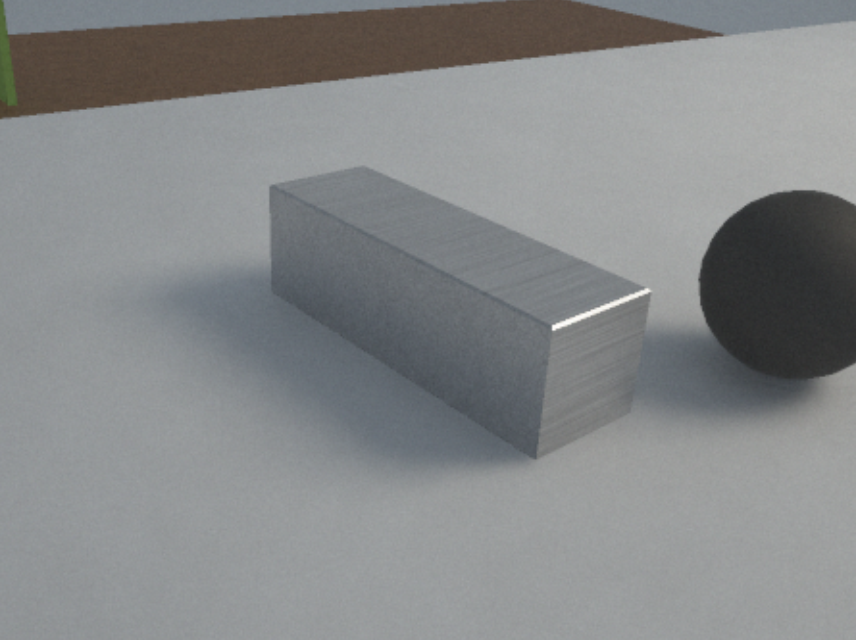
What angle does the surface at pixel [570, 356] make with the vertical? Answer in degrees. 0°
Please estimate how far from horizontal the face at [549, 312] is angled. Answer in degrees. 1°
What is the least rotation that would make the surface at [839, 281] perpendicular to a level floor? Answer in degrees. 27°
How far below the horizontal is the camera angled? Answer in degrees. 27°
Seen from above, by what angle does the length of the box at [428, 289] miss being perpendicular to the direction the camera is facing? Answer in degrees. 49°
